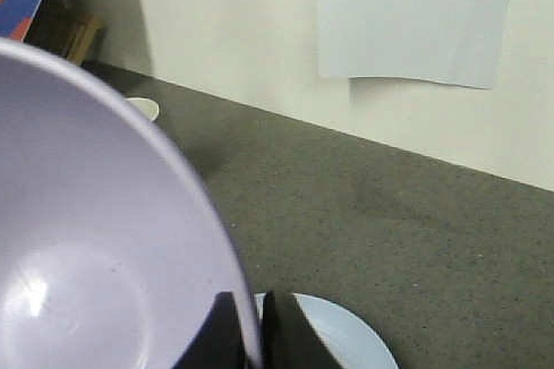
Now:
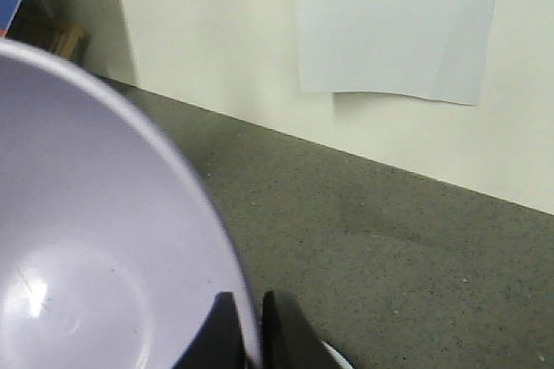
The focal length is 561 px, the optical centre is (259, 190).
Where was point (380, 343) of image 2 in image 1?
[400, 314]
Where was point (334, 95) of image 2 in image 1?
[352, 81]
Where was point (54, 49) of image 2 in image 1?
[72, 40]
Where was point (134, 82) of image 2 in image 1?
[151, 72]
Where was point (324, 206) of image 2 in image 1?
[342, 188]
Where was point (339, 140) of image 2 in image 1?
[354, 126]
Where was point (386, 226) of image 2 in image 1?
[403, 207]
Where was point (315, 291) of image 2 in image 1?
[336, 267]
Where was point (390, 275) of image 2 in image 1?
[408, 251]
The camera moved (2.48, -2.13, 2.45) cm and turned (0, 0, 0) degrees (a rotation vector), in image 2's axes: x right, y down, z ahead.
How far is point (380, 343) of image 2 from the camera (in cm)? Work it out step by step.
Same point in image 1: (400, 314)
Lens distortion: small
Corrected for the turn = (400, 314) rotated by (0, 0, 0) degrees = (400, 314)
Shift in y = 314 − 343 = -29 px
Pixels from centre = 314 − 190 = 124 px
Depth = (focal length × move down − pixels from centre × move ahead) / shift = (561 × (-2.13) − 124 × 2.45) / (-29) = (-1194.93 − 303.8) / (-29) = -1498.73 / (-29) = 51.7 cm
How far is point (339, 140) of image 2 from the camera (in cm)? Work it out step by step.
Same point in image 1: (354, 126)
Lens distortion: small
Corrected for the turn = (354, 126) rotated by (0, 0, 0) degrees = (354, 126)
Shift in x = 354 − 339 = 15 px
Pixels from centre = 354 − 259 = 95 px
Depth = (focal length × move right − pixels from centre × move ahead) / shift = (561 × 2.48 − 95 × 2.45) / 15 = (1391.28 − 232.75) / 15 = 1158.53 / 15 = 77.2 cm
